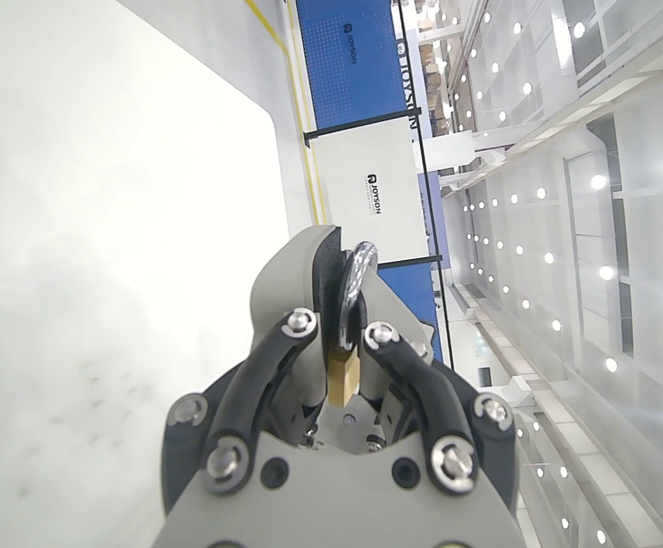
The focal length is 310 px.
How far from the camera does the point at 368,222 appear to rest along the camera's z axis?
3.074 m

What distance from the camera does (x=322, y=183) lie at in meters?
3.119

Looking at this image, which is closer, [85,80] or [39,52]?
[39,52]

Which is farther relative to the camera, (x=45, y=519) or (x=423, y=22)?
(x=423, y=22)

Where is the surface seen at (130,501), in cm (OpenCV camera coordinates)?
(-16.5, 18.6, 25.6)

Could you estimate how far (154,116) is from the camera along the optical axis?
1.005 feet

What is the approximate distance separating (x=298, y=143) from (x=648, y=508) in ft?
24.696

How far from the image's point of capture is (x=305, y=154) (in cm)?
299.6

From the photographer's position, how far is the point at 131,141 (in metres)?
0.279

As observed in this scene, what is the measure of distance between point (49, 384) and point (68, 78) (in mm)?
220

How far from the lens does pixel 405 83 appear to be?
2672 millimetres

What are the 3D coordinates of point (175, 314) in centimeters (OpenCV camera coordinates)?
(-15.8, 4.0, 32.2)

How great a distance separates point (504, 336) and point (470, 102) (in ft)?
18.965

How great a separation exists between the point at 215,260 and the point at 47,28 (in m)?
0.256

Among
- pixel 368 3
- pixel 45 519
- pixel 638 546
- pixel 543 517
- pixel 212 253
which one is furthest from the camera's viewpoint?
pixel 543 517

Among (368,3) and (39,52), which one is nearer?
(39,52)

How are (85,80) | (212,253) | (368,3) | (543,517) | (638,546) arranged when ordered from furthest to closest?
(543,517), (638,546), (368,3), (212,253), (85,80)

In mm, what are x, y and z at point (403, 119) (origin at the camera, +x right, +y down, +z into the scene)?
(664, -1418, 2743)

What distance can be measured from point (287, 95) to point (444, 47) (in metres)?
6.271

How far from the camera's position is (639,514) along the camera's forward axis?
14.409 ft

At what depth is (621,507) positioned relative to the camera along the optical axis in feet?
14.976

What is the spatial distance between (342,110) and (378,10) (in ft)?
2.958

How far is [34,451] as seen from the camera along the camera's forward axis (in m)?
0.191
